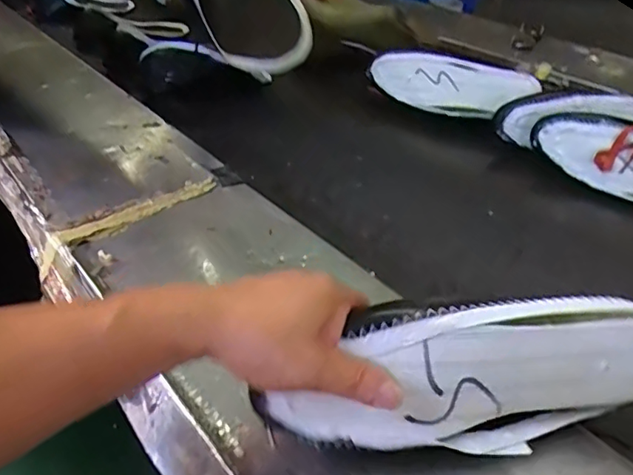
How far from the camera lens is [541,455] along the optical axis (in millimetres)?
390

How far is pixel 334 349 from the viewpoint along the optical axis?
12.71 inches

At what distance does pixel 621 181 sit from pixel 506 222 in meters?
0.175

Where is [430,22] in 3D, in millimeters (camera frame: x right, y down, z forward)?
(216, -411, 1093)

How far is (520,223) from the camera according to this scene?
70.8cm

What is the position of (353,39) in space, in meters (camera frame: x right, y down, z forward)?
(0.069, -0.375, 1.072)

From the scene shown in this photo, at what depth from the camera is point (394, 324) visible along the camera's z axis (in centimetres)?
34.2

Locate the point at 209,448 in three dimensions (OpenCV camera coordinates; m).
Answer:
(-0.074, 0.145, 0.378)

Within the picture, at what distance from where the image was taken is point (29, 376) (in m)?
0.268

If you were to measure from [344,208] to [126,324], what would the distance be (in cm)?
44.6

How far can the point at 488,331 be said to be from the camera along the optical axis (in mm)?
353

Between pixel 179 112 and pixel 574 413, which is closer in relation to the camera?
pixel 574 413

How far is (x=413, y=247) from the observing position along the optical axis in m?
0.651

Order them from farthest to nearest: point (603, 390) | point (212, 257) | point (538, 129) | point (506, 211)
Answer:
point (538, 129) > point (506, 211) > point (212, 257) > point (603, 390)

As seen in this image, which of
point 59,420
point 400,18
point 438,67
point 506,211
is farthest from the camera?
point 400,18

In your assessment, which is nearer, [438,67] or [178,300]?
[178,300]

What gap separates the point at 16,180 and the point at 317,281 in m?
0.492

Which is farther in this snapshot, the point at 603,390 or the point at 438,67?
the point at 438,67

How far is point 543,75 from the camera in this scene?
109.5 cm

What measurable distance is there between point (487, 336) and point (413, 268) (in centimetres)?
27.2

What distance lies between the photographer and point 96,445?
43.30 inches

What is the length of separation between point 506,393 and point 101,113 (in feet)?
2.599

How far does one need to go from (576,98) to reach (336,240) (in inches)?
17.21
